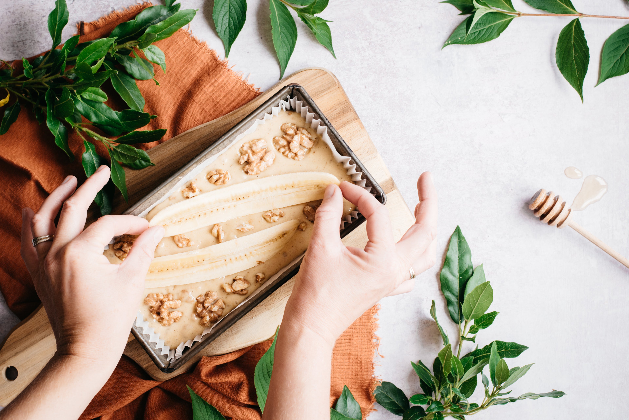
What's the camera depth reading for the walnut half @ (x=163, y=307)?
Approx. 350 millimetres.
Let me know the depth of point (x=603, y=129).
Approx. 475 millimetres.
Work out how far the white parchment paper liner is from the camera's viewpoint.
Approx. 354 millimetres.
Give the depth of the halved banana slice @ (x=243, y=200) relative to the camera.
Approx. 362 millimetres.
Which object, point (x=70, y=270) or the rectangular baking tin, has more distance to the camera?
The rectangular baking tin.
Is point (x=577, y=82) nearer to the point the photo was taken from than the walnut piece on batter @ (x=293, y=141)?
No.
